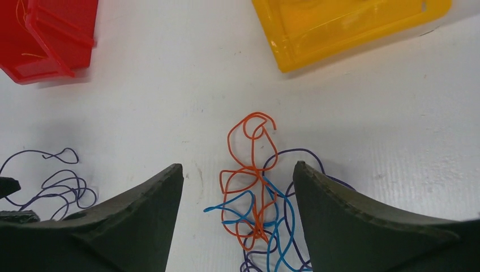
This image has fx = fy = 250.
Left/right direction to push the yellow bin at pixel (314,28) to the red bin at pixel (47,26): left.
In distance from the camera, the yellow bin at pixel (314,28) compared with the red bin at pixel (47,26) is closer.
